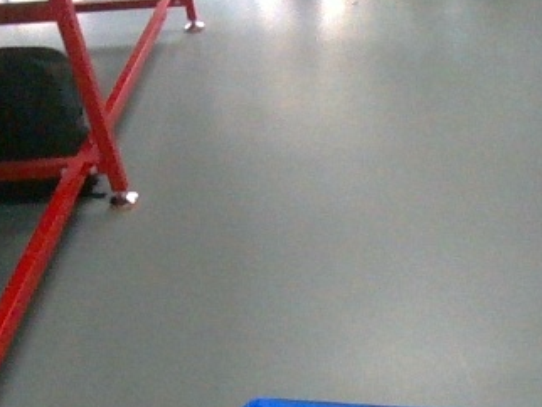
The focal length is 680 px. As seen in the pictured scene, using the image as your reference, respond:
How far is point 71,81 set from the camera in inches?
78.17

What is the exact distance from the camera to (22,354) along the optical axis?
61.18 inches

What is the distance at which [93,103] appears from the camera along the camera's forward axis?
6.027 feet

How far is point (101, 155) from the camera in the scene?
1.942 m
